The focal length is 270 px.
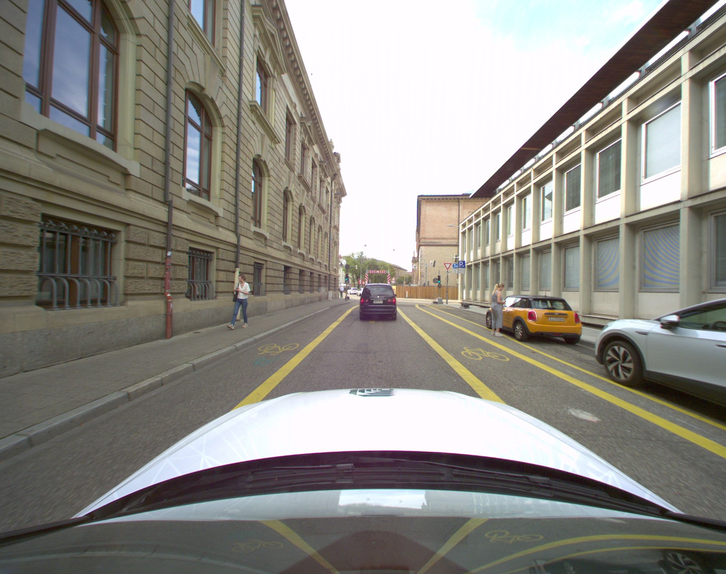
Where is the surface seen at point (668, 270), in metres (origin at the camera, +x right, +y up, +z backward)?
(9.59, 0.46, -8.67)

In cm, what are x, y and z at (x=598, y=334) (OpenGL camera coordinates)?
(430, -91, -506)

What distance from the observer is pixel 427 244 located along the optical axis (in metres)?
48.8

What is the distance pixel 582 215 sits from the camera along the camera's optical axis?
11902 mm

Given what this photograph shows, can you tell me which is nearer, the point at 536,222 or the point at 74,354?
the point at 74,354

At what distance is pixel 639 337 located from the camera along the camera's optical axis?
4.28m

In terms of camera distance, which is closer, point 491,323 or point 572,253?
point 491,323

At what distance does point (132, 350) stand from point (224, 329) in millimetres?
3000

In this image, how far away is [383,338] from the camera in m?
8.13

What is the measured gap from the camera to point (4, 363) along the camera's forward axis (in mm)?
3979

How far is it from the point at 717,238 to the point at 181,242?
15.1 meters

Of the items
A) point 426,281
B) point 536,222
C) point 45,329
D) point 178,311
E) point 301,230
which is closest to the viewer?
point 45,329

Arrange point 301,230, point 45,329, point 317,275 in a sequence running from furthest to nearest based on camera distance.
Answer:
point 317,275, point 301,230, point 45,329

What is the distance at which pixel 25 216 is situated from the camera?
424 centimetres

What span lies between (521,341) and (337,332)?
583 centimetres

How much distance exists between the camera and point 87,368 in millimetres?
4498

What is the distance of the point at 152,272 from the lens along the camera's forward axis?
263 inches

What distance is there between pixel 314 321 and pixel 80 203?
27.4 feet

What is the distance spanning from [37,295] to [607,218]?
54.6ft

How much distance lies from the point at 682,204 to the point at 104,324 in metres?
15.0

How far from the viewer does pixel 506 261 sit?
19.5 m

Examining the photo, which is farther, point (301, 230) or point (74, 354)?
point (301, 230)

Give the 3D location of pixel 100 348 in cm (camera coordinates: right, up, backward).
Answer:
(-530, -123, -538)
